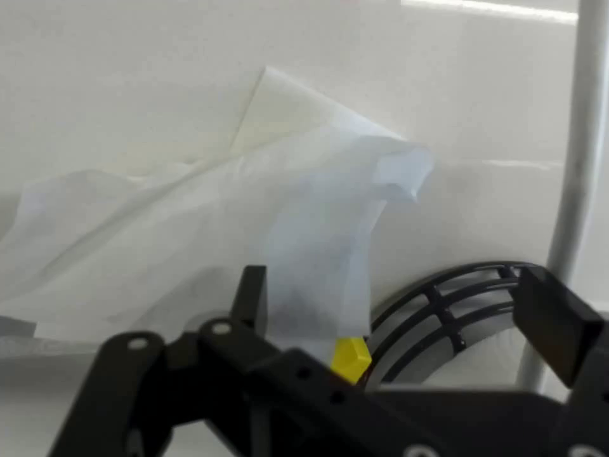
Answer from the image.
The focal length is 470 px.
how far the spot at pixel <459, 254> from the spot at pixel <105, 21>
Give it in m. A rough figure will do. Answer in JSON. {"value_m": 0.22}
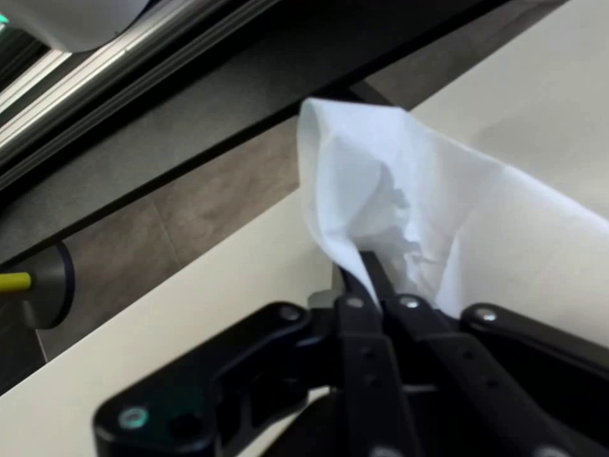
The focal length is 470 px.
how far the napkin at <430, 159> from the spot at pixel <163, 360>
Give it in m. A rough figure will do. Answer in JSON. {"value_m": 0.16}
